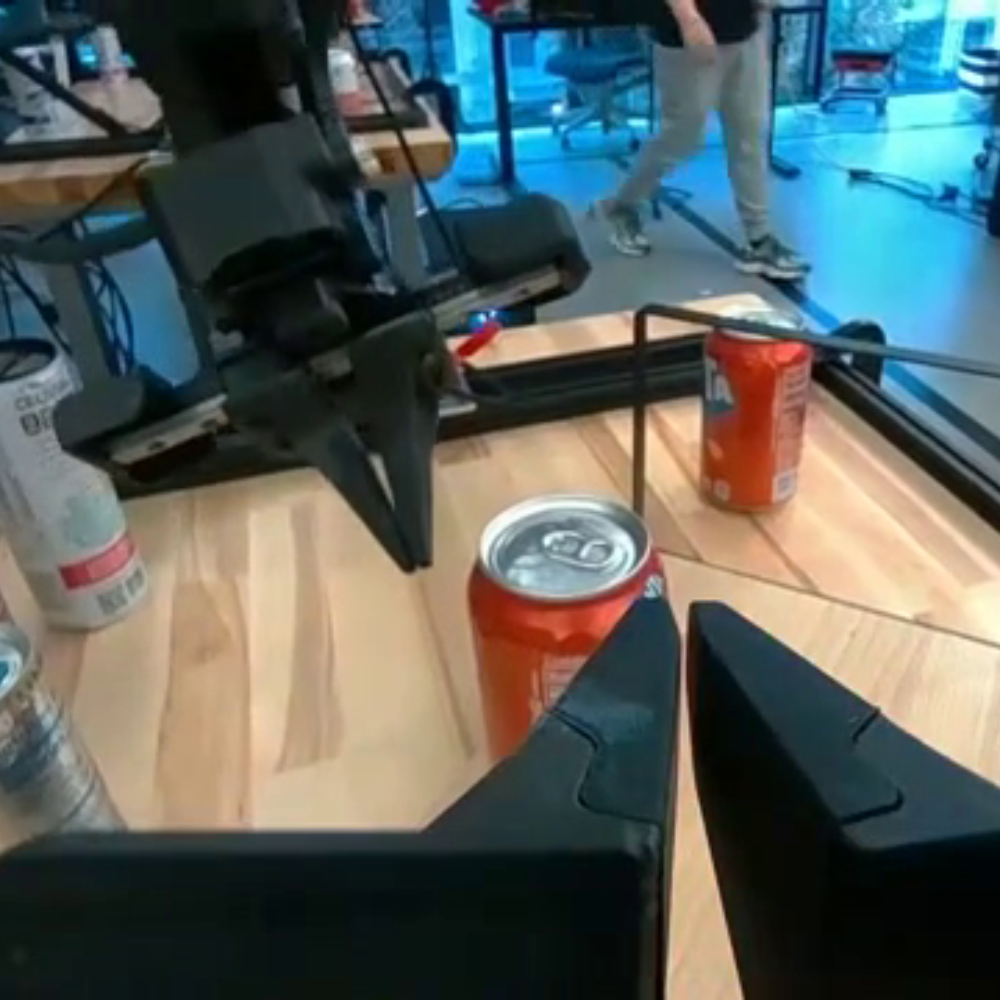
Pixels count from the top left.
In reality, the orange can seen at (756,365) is 6.2 cm wide.
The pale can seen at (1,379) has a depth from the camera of 43.1 cm.
